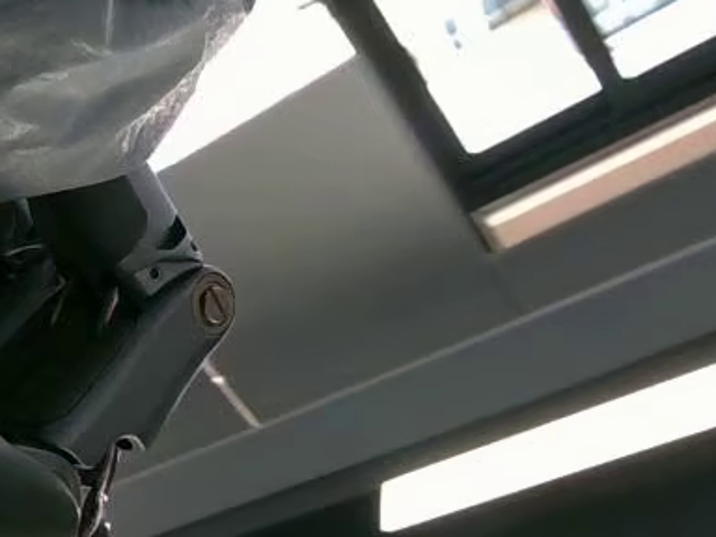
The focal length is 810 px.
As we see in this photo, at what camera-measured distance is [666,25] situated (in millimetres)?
2647

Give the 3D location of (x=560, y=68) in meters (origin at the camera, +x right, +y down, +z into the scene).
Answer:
(0.625, -0.642, 2.701)

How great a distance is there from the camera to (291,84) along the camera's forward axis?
2702mm

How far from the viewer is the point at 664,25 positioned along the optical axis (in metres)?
2.65

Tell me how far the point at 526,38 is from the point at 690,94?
51.2 centimetres

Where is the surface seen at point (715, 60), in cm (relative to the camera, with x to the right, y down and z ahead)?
(105.2, -63.4, 264.8)

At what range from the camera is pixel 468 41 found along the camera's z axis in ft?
8.80

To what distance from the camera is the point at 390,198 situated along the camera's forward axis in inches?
111.35

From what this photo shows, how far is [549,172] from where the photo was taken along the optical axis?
277.0 cm

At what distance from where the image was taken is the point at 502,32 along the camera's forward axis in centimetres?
267.0

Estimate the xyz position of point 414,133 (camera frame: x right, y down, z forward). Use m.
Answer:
(0.177, -0.453, 2.752)

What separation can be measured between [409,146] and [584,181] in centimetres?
56.1

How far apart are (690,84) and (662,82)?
0.259 ft

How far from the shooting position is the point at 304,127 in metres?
2.75

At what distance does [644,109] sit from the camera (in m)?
2.69

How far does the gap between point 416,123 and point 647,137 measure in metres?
0.70
